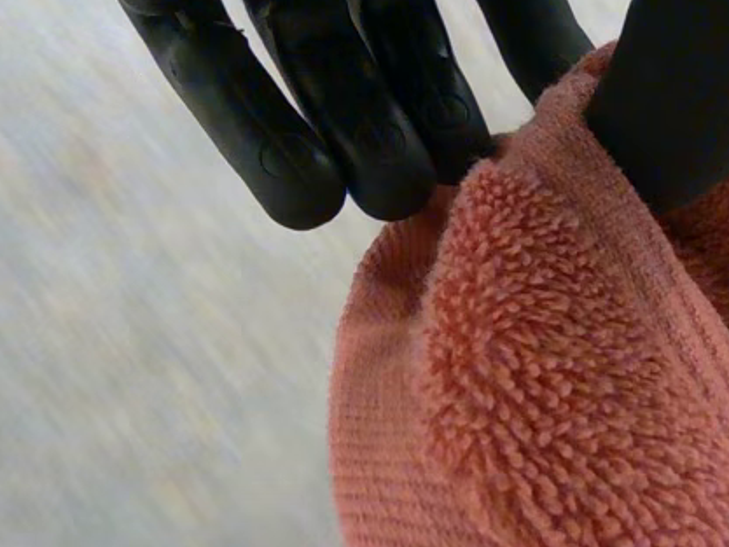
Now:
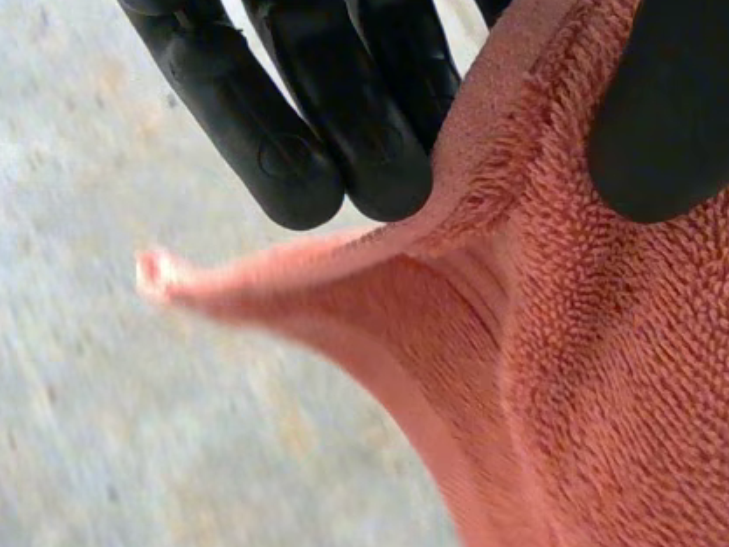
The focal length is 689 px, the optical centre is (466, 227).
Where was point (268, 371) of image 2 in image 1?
out of view
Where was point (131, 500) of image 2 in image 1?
out of view
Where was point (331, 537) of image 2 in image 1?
[35, 266]
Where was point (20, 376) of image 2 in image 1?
out of view
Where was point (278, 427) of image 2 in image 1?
out of view
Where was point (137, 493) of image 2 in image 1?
out of view
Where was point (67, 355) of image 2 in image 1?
out of view
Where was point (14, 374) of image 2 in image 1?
out of view
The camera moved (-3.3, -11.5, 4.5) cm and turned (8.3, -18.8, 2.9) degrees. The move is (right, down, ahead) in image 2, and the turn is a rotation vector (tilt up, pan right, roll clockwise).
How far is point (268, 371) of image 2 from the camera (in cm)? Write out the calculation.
In image 1: out of view, so can't triangulate
Estimated depth: about 53.8 cm
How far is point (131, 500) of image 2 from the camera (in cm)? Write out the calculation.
In image 1: out of view, so can't triangulate
Estimated depth: about 51.7 cm
